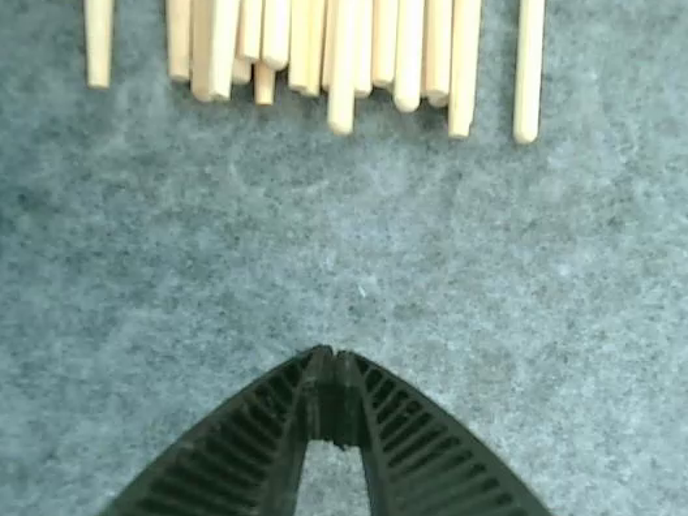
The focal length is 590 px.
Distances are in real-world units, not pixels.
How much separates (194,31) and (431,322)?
82 millimetres

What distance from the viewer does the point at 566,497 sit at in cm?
13.9

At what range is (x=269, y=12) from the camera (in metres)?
0.124

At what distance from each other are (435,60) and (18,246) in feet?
0.317

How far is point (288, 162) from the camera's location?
0.439 ft

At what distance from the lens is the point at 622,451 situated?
141mm

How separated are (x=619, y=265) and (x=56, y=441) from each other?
13.3 cm

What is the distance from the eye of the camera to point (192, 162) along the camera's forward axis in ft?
0.430

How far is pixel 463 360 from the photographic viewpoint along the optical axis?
0.138 m

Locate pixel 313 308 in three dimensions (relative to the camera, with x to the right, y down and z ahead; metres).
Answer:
(-0.007, 0.011, 0.134)

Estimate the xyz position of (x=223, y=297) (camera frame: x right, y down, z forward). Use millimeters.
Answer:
(-26, 9, 131)

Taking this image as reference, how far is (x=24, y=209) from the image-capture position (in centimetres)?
12.7

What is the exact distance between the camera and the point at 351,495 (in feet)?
0.437

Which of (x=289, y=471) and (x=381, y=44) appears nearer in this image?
(x=289, y=471)

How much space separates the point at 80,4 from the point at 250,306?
0.074 m

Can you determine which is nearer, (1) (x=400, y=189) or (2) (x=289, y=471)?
(2) (x=289, y=471)

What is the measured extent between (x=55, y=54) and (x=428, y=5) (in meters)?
0.081

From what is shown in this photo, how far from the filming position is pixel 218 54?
0.120 meters

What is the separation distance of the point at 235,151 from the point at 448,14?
0.186 ft

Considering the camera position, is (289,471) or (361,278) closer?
(289,471)

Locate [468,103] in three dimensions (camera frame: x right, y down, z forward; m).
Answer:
(0.028, -0.035, 0.131)
